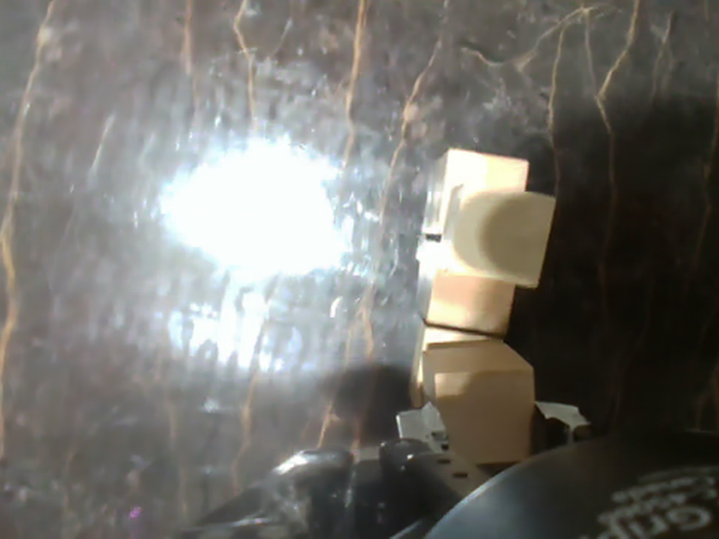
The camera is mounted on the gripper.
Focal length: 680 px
Q1. For the log: distance between point 605,391 and point 155,279?
A: 190 mm
B: 35 mm
C: 108 mm
D: 61 mm
A1. A

Q2. How long would a straight line from point 316,192 to point 173,366 be?
A: 92 mm
B: 46 mm
C: 182 mm
A2. A

Q3. what is distance of point 276,336 to the camera
A: 277 mm
B: 153 mm
A3. A

Q4. What's the length of the vector from point 611,279 to point 26,59?
A: 166 mm
B: 378 mm
C: 250 mm
A4. C

Q5. How much distance separates the camera from point 605,391?
A: 278 mm
B: 175 mm
C: 110 mm
D: 442 mm
A5. A

Q6. I'd like the distance from the camera to point 316,192.
A: 140 mm
B: 274 mm
C: 535 mm
D: 72 mm
A6. B

Q7. What is the distance between the camera and point 611,279?
A: 29 mm
B: 276 mm
C: 62 mm
D: 131 mm
A7. B

Q8. At what distance from the camera does point 155,279 appear?
A: 985 mm
B: 276 mm
C: 521 mm
A8. B

